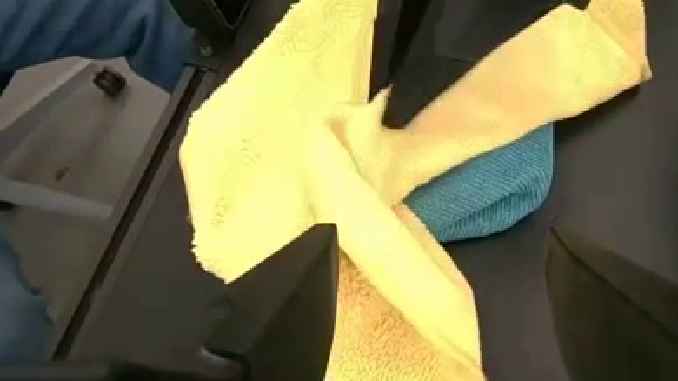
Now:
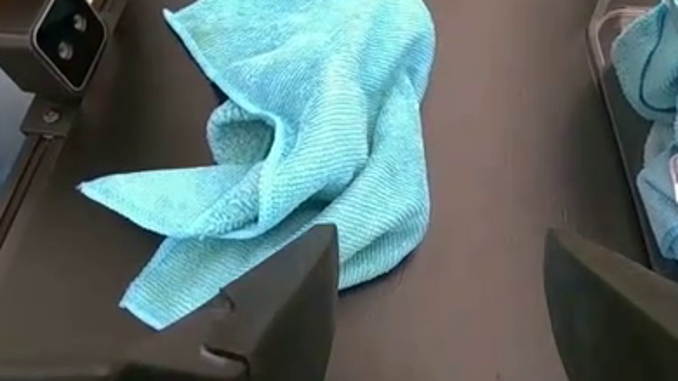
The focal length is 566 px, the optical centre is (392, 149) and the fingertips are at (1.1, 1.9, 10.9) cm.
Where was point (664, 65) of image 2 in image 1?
out of view
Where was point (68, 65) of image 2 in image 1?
[226, 4]
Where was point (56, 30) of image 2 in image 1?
out of view
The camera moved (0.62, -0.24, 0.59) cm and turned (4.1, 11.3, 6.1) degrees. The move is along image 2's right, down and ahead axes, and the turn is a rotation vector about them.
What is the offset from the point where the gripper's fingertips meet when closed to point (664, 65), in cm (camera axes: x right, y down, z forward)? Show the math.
Same point in image 1: out of view, so can't triangulate
Estimated depth ≈ 24.7 cm
Right of the camera = (x - centre x) * depth / focal length = (664 - 392) * 24.7 / 566 = 11.9 cm
Down from the camera = (y - centre y) * depth / focal length = (65 - 149) * 24.7 / 566 = -3.7 cm
From the fingertips = (right, down, depth) - fingertips = (11.9, -3.7, 24.7) - (1.1, 1.9, 10.9) = (10.8, -5.6, 13.8) cm
Would closing now pinch that exact spot? no
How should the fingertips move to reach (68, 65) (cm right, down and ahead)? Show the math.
Same point in image 1: (226, 4)
Lens distortion: small, but the parallax is too slight for a reliable depth
Estimated depth ≈ 27.1 cm
Right of the camera ≈ -15.7 cm
Down from the camera ≈ -4.1 cm
From the fingertips = (right, down, depth) - fingertips = (-15.7, -4.1, 27.1) - (1.1, 1.9, 10.9) = (-16.8, -6.0, 16.2) cm
Would closing now pinch that exact spot? no
